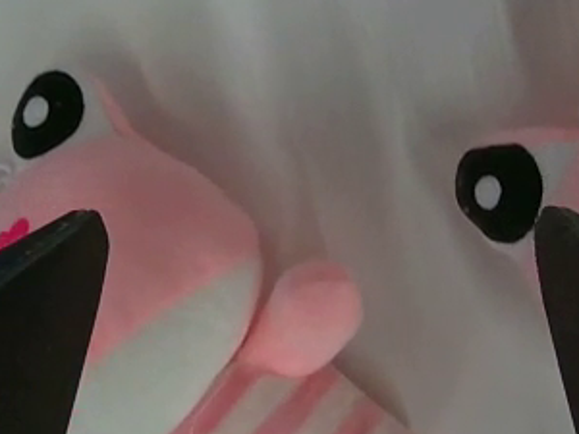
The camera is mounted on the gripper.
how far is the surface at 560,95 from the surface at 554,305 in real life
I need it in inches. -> It comes to 4.4 in.
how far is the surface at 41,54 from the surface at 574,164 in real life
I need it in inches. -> It comes to 7.6 in.
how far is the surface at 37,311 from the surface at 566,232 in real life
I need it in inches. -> It comes to 3.5 in.
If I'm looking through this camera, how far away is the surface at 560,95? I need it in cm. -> 22.9 cm, roughly.
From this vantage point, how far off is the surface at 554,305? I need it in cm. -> I'd say 13.9 cm.
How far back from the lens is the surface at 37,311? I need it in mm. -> It's 120 mm away.
